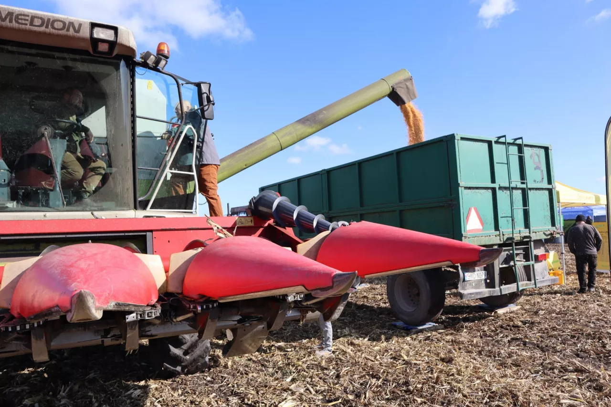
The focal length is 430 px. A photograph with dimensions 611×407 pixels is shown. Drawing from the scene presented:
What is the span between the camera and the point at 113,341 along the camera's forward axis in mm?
2242

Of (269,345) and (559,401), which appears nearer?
(559,401)

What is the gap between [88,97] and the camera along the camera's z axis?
3166mm

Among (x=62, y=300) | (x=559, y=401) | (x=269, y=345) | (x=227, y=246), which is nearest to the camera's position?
(x=62, y=300)

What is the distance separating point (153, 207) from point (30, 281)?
1672 millimetres

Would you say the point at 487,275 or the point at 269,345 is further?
the point at 487,275

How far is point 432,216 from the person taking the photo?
20.4 feet

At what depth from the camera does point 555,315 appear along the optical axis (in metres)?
6.11

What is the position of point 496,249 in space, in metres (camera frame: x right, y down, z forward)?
(1.00, 0.24, 2.25)

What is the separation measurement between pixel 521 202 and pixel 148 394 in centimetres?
575

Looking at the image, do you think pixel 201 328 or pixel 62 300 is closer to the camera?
pixel 62 300

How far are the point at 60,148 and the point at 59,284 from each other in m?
1.72

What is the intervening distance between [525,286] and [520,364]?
2.46m

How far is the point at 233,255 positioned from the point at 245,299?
29 centimetres

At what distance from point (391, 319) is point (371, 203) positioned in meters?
2.06

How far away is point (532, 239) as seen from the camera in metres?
6.43

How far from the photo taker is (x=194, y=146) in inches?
150

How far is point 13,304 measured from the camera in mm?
1903

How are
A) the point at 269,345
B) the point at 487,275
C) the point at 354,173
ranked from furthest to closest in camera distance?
the point at 354,173 > the point at 487,275 > the point at 269,345

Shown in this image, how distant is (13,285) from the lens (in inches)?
80.7

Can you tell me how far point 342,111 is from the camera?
8.59 meters

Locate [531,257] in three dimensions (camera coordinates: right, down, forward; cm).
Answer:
(337, 81, 641)

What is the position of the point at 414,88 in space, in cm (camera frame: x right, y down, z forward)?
(236, -250, 928)
